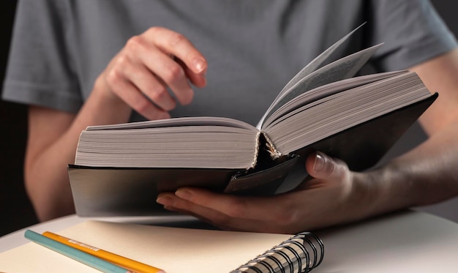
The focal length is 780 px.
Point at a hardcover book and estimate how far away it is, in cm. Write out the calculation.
Location: (244, 146)
Opposite edges: (72, 187), (434, 93)
Span in pixels = √((434 - 72)² + (187 - 93)²) = 374 px
True span ≈ 29.0 cm
Distance = focal length · true span / span in pixels = 780 · 29.0 / 374 = 60.5 cm
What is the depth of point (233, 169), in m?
0.595
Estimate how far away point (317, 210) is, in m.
0.674
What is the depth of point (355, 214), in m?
0.704
